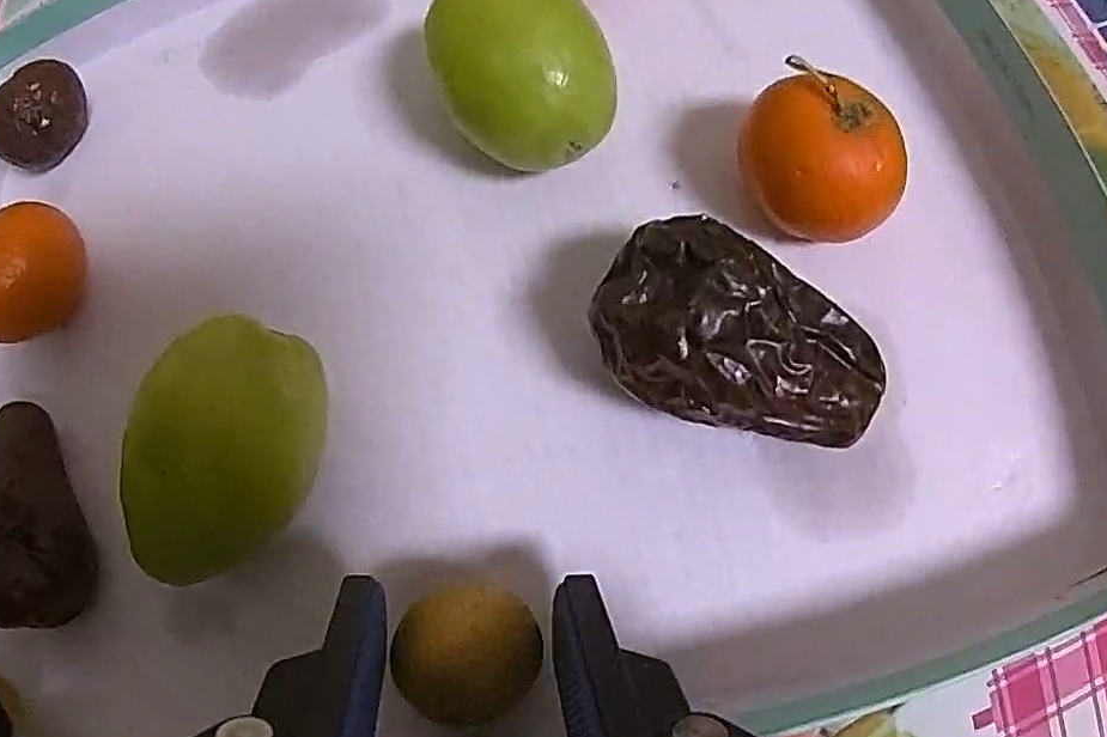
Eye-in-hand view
Q: Cropping steadily from the left border, which object starts losing pixels first: the wrinkled dark fruit @ (707, 329) or the small brownish round fruit @ (468, 647)?
A: the small brownish round fruit
Q: If image x increased to the left instead, would the x of the wrinkled dark fruit @ (707, 329) minus the x of the small brownish round fruit @ (468, 647) be negative or positive?
A: negative
